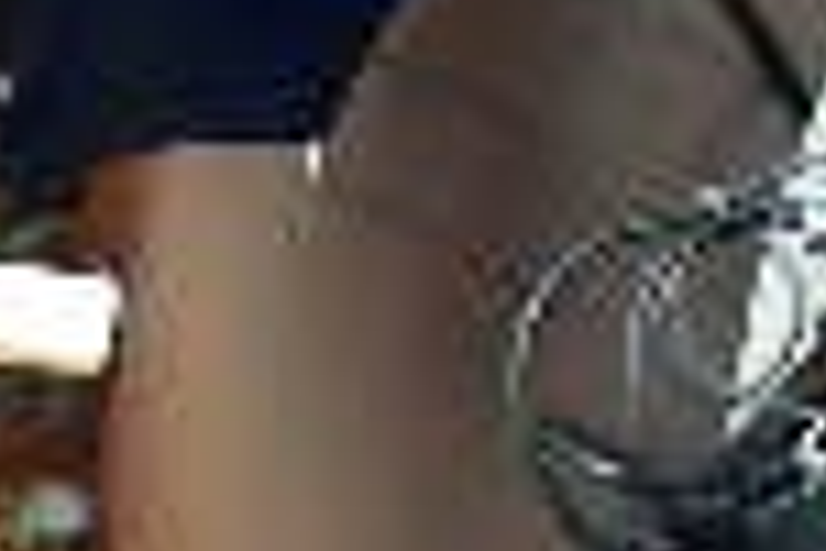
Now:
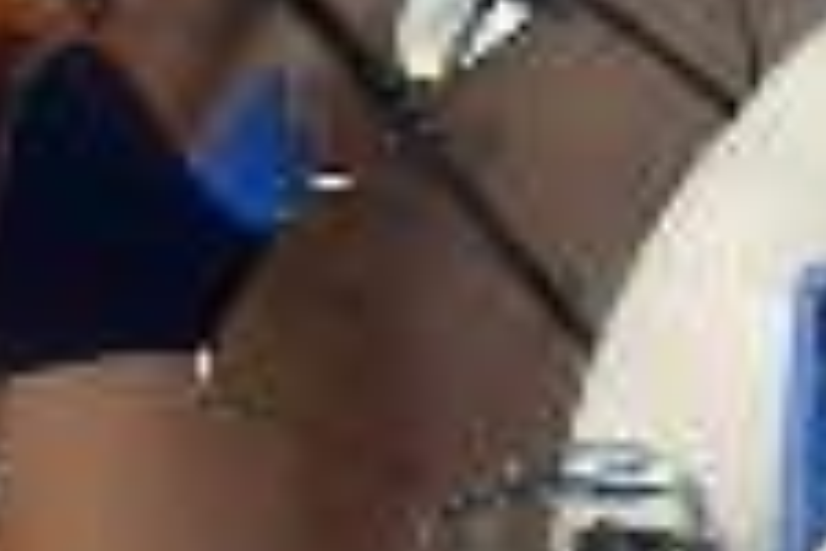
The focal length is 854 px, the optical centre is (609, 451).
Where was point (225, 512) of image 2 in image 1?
[355, 337]
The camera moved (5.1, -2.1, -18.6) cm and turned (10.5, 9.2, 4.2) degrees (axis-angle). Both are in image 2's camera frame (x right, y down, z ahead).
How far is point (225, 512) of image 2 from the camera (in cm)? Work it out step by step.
Same point in image 1: (355, 337)
Lens distortion: too large to triangulate
Estimated depth ≈ 218.5 cm
